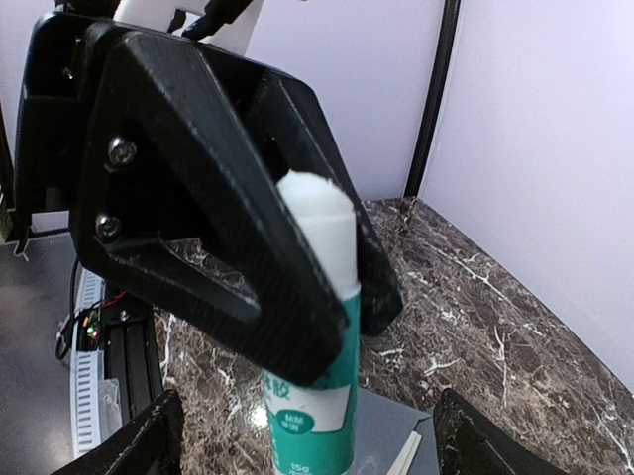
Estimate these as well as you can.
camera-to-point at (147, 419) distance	2.9 inches
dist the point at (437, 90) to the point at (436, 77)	1.4 inches
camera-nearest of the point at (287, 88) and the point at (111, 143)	The point at (111, 143)
